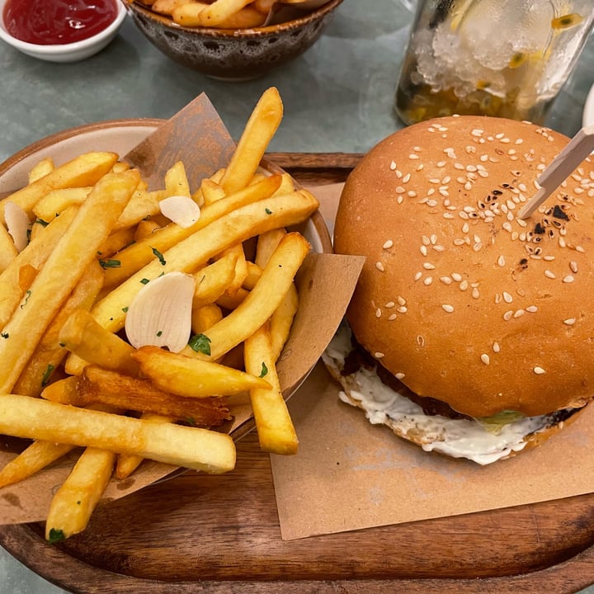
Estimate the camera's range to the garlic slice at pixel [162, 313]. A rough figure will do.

Roughly 29 centimeters from the viewpoint.

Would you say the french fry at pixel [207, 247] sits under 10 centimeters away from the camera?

Nope.

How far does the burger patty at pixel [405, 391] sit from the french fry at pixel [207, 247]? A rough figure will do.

Close to 10 centimeters.

